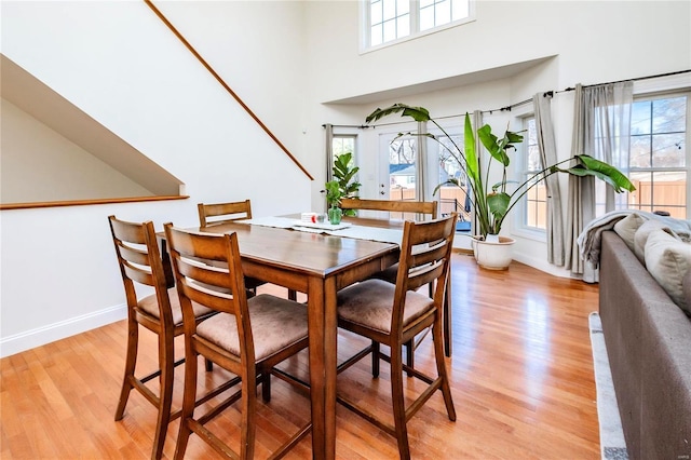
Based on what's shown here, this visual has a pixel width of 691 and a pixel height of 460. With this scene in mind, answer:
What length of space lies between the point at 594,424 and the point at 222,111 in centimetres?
365

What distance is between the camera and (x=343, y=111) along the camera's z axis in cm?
603

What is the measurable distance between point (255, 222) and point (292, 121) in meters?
3.98

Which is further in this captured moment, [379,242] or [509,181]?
[509,181]

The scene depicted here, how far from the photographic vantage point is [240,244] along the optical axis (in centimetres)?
170

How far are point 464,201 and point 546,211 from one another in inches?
62.1

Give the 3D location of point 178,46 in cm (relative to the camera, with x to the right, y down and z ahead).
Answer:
(-148, -162, 313)

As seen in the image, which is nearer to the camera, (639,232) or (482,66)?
(639,232)

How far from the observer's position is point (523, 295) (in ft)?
10.9

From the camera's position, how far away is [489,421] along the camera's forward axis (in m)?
1.64

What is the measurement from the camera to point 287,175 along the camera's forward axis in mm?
4230

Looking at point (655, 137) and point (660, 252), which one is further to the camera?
point (655, 137)

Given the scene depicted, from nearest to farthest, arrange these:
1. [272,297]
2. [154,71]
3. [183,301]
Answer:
[183,301], [272,297], [154,71]

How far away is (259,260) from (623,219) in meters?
2.13

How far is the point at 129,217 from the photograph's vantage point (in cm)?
284

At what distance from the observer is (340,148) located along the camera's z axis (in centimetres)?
618

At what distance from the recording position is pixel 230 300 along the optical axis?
3.96 feet

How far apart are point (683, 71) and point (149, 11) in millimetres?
4637

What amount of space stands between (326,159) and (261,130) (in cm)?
212

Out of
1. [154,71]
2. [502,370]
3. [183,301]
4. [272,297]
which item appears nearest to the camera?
[183,301]

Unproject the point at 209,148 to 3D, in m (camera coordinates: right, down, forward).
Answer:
(-1.30, -0.78, 3.40)

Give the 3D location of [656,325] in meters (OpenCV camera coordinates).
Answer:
(0.88, 0.27, 1.00)

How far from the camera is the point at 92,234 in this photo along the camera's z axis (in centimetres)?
265
